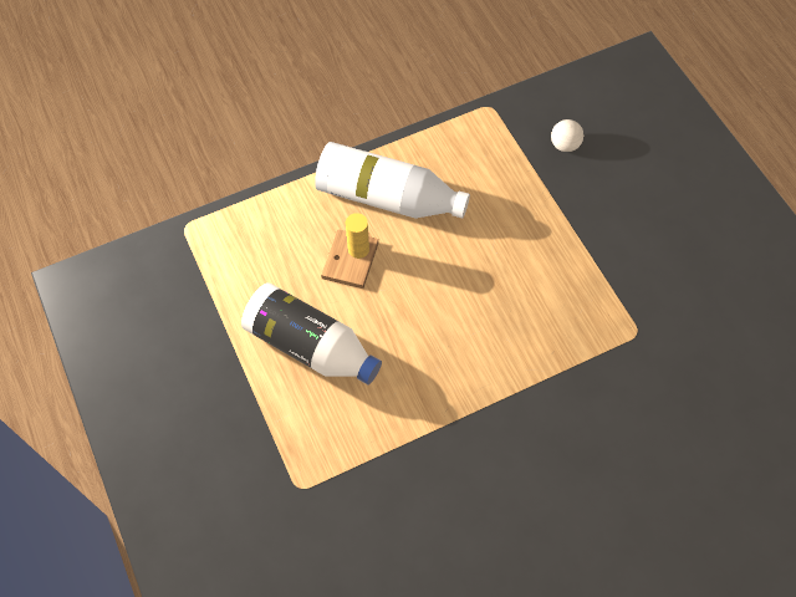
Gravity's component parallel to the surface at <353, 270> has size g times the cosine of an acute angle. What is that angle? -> 90°
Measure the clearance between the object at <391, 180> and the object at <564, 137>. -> 0.138 m
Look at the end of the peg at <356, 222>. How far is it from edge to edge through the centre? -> 0.025 m
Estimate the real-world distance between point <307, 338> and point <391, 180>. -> 0.220 m
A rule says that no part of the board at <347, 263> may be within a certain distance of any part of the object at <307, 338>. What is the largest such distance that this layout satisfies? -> 0.052 m
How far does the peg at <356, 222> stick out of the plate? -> 0.060 m
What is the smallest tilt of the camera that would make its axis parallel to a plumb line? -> 27°
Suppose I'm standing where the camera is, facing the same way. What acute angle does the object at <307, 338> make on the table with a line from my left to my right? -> 31°
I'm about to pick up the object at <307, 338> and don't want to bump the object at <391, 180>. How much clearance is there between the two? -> 0.142 m
